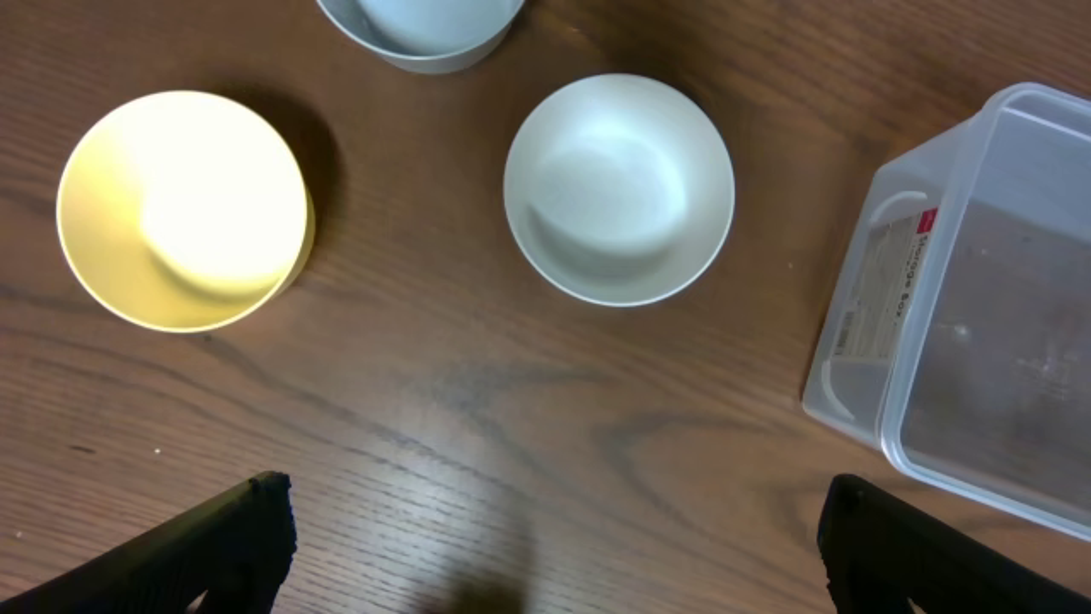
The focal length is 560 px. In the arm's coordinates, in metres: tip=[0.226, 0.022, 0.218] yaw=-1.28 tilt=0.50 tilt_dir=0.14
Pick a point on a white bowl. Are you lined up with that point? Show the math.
White bowl: pixel (619, 178)
Spot straight below the gripper: (515, 382)
Gap right in the picture ≈ 0.060 m
Gap up in the picture ≈ 0.120 m
Picture right, in the arm's axes = (cos(yaw), sin(yaw)) = (cos(-1.28), sin(-1.28)) = (0.287, -0.958)
Picture up, in the arm's axes = (-sin(yaw), cos(yaw)) = (0.958, 0.287)
Move = gap right * picture right + gap up * picture up = 0.060 * (0.287, -0.958) + 0.120 * (0.958, 0.287) = (0.132, -0.023) m
Target = tip + move = (0.226, 0.022) + (0.132, -0.023) = (0.358, -0.001) m
Distance to move = sqrt(0.132^2 + (-0.023)^2) = 0.134 m
Lined up (within 0.02 m)? 0.134 >= 0.02, so no
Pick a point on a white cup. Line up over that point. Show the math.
White cup: pixel (433, 36)
Spot straight below the gripper: (515, 382)
Gap right in the picture ≈ -0.050 m
Gap up in the picture ≈ 0.203 m
Picture right, in the arm's axes = (cos(yaw), sin(yaw)) = (cos(-1.28), sin(-1.28)) = (0.287, -0.958)
Picture up, in the arm's axes = (-sin(yaw), cos(yaw)) = (0.958, 0.287)
Move = gap right * picture right + gap up * picture up = -0.050 * (0.287, -0.958) + 0.203 * (0.958, 0.287) = (0.180, 0.106) m
Target = tip + move = (0.226, 0.022) + (0.180, 0.106) = (0.406, 0.128) m
Distance to move = sqrt(0.180^2 + 0.106^2) = 0.209 m
Lined up before moving (within 0.02 m)? 0.209 >= 0.02, so no
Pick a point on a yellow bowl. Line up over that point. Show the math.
Yellow bowl: pixel (183, 203)
Spot straight below the gripper: (515, 382)
Gap right in the picture ≈ -0.189 m
Gap up in the picture ≈ 0.100 m
Picture right, in the arm's axes = (cos(yaw), sin(yaw)) = (cos(-1.28), sin(-1.28)) = (0.287, -0.958)
Picture up, in the arm's axes = (-sin(yaw), cos(yaw)) = (0.958, 0.287)
Move = gap right * picture right + gap up * picture up = -0.189 * (0.287, -0.958) + 0.100 * (0.958, 0.287) = (0.042, 0.210) m
Target = tip + move = (0.226, 0.022) + (0.042, 0.210) = (0.268, 0.232) m
Distance to move = sqrt(0.042^2 + 0.210^2) = 0.214 m
Lined up before moving (within 0.02 m)? 0.214 >= 0.02, so no
